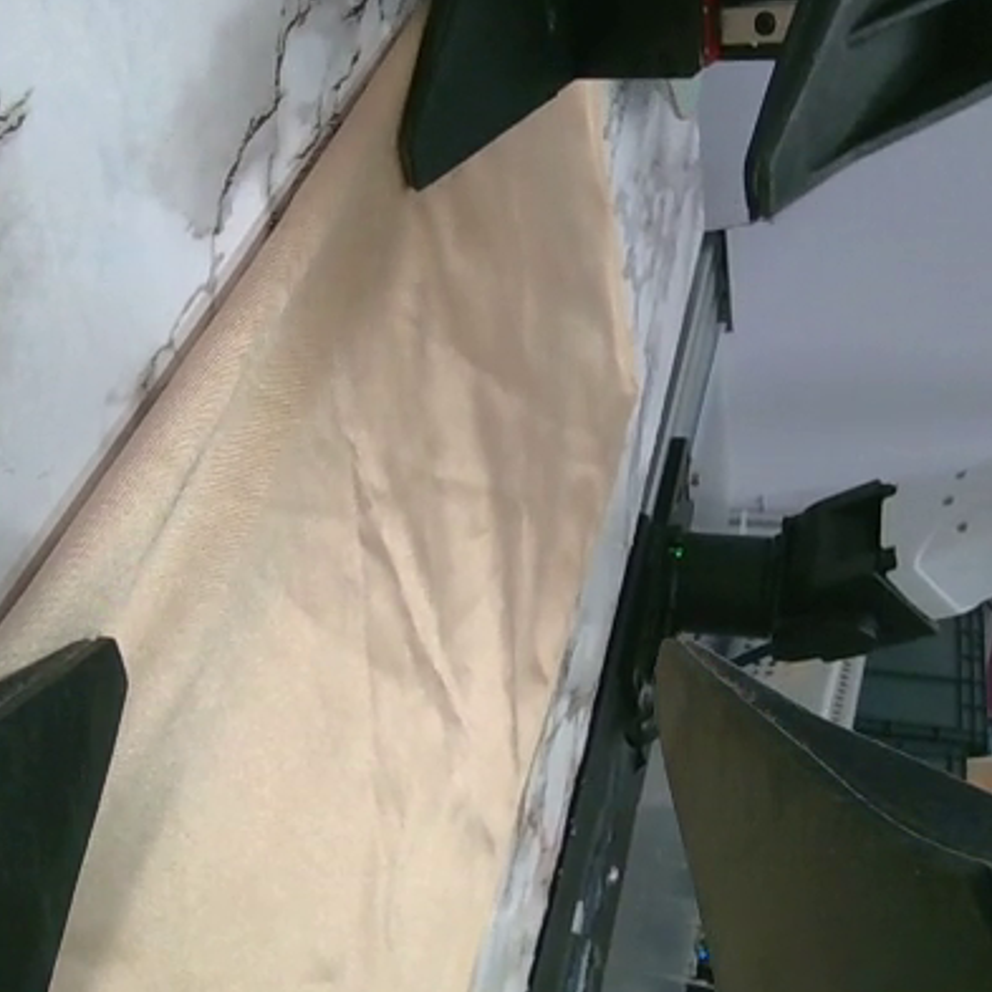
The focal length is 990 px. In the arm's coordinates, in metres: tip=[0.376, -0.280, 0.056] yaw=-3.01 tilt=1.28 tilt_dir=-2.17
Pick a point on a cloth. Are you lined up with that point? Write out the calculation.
Cloth: at (329, 549)
Going straight down, the gripper lands at: (154, 640)
Gap right in the image ≈ 0.061 m
Gap up in the image ≈ 0.010 m
Image right, in the arm's axes = (cos(yaw), sin(yaw)) = (cos(-3.01), sin(-3.01)) = (-0.991, -0.131)
Image up, in the arm's axes = (-sin(yaw), cos(yaw)) = (0.131, -0.991)
Move = gap right × image right + gap up × image up = 0.061 × (-0.991, -0.131) + 0.010 × (0.131, -0.991) = (-0.059, -0.018) m
New position = tip + move = (0.376, -0.280) + (-0.059, -0.018) = (0.317, -0.298) m
Distance to move = √((-0.059)² + (-0.018)²) = 0.062 m
Lined up (within 0.02 m)? 0.062 ≥ 0.02, so no
